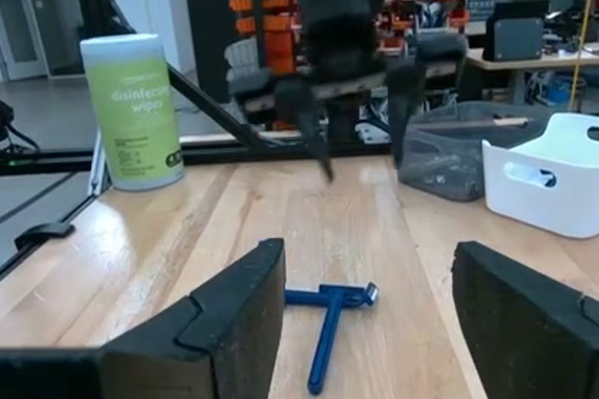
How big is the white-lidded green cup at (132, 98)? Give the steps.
Physical size ≈ 20.6 cm
Edge pixels: (118, 36), (153, 186)
Size in the image = √((153 - 118)² + (186 - 36)²) = 154 px
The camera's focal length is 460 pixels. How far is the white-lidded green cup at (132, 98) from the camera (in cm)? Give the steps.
Distance from the camera = focal length × physical size / size in the image = 460 × 20.6 / 154 = 61.5 cm
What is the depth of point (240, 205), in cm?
60.0
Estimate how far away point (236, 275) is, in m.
0.084
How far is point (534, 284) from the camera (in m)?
0.078
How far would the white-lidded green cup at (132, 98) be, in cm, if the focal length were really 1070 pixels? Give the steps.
Distance from the camera = focal length × physical size / size in the image = 1070 × 20.6 / 154 = 143.1 cm
